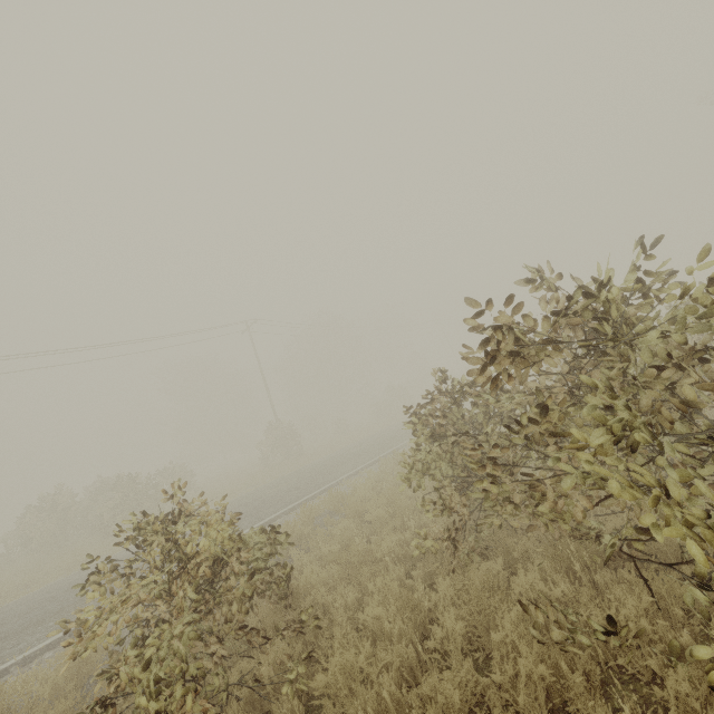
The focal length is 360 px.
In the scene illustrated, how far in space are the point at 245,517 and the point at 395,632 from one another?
9.97 metres

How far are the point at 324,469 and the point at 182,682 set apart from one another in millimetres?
14532

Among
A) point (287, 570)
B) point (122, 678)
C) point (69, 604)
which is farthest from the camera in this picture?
point (69, 604)

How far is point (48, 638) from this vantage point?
303 inches

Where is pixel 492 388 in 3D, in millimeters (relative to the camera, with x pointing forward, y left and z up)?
(3080, -1169, -274)

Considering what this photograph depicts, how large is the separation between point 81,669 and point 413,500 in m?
6.66

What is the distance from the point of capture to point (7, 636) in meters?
8.42

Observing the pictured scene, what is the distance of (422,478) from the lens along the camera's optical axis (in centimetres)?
538

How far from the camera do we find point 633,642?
3131 mm

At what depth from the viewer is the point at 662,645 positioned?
2961 millimetres

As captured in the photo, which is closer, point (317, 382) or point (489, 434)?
point (489, 434)

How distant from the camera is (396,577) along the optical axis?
5.67 m

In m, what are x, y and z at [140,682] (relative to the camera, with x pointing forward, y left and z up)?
(3.30, 2.01, -3.01)

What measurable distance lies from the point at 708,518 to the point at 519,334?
5.83ft

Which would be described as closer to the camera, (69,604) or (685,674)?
(685,674)

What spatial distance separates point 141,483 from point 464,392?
20.8 m

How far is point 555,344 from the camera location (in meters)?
3.14

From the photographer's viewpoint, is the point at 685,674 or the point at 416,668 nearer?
the point at 685,674

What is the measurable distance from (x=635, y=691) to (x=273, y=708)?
3.52 metres

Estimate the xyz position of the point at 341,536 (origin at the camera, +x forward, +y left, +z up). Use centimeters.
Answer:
(794, 33, -398)

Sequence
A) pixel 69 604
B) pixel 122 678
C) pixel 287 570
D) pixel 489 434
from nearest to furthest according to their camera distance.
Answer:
pixel 122 678 < pixel 287 570 < pixel 489 434 < pixel 69 604
